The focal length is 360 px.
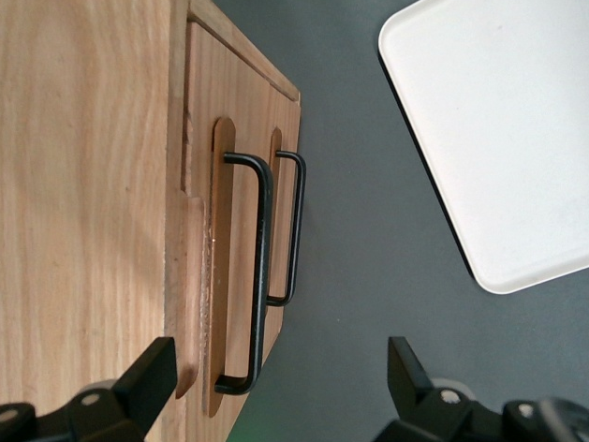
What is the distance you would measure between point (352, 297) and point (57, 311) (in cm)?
39.1

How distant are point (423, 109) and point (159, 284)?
397mm

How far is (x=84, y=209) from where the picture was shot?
189 mm

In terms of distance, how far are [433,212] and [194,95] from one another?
378mm

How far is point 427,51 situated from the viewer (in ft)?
1.453

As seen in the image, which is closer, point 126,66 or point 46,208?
point 126,66

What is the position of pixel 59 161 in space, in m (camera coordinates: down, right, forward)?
(-0.031, -0.122, 0.188)

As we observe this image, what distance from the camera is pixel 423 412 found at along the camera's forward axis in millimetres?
89

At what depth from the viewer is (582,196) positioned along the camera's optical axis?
438 mm

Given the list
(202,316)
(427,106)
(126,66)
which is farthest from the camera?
(427,106)

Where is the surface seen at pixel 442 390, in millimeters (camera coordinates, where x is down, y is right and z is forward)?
(47, 40, 97)

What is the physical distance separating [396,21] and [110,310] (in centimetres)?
44.8

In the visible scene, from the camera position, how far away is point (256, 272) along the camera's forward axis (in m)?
0.236

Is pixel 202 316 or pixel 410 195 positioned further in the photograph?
pixel 410 195

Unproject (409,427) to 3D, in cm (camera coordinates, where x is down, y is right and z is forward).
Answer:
(4.6, 2.6, 7.9)

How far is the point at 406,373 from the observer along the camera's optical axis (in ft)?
0.355

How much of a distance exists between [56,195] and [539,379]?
1.972 ft

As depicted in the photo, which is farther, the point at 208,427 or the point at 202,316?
the point at 208,427

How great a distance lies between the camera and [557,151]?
435 mm

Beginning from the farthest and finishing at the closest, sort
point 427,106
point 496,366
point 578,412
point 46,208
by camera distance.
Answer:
point 496,366 → point 427,106 → point 46,208 → point 578,412

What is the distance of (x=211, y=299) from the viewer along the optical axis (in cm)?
23.6

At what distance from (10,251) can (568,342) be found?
2.005ft

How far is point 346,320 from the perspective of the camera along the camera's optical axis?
20.96 inches
